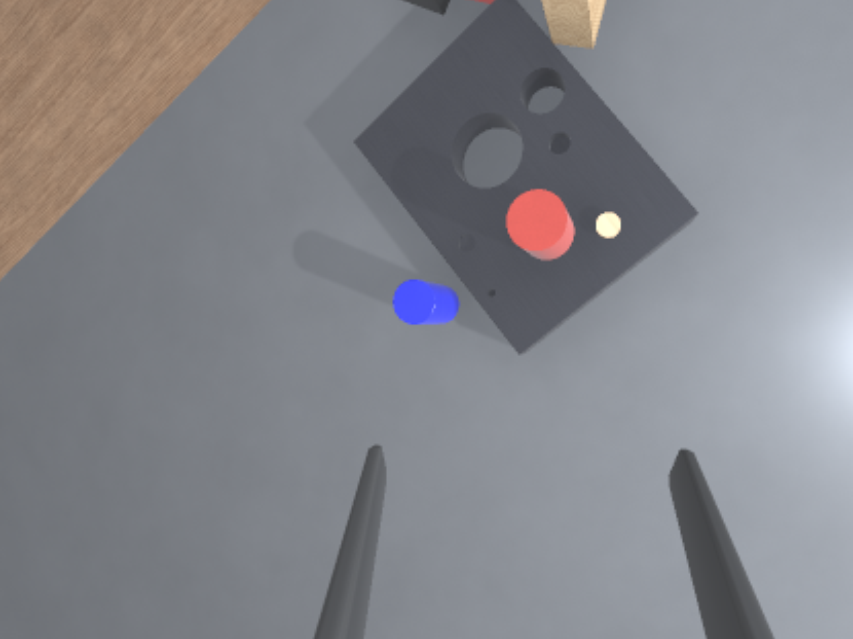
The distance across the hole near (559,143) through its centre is 0.013 m.
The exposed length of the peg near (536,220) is 0.045 m.
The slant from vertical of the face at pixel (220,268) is 90°.
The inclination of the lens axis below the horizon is 70°.
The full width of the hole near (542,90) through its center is 0.027 m.
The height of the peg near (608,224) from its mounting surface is 0.006 m.
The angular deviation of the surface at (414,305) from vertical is 90°.
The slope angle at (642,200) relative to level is 0°.
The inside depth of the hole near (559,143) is 0.008 m.
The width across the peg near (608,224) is 0.014 m.
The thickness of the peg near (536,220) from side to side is 0.033 m.
